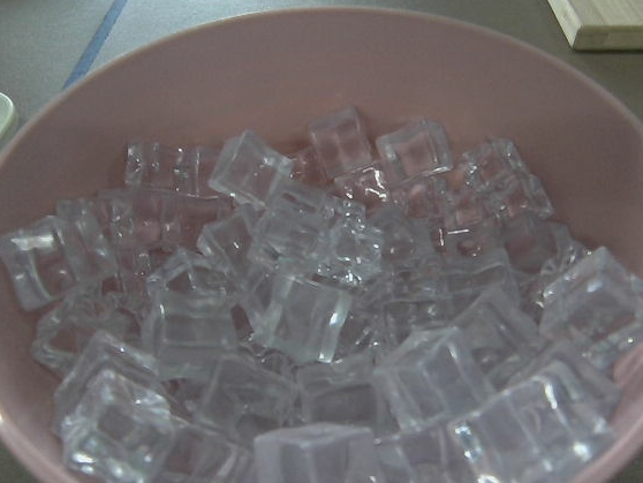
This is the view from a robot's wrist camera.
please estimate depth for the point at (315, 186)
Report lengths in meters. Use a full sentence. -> The point at (315, 186) appears at a camera distance of 0.220 m.
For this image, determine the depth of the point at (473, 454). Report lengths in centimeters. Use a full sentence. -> The point at (473, 454) lies at roughly 10.8 cm from the camera.
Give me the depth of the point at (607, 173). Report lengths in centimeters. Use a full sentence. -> The z-distance from the camera to the point at (607, 173) is 18.2 cm.
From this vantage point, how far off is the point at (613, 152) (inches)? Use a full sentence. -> The point at (613, 152) lies at roughly 7.0 in from the camera.
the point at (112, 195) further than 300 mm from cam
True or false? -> false
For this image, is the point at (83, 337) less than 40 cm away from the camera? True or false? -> true
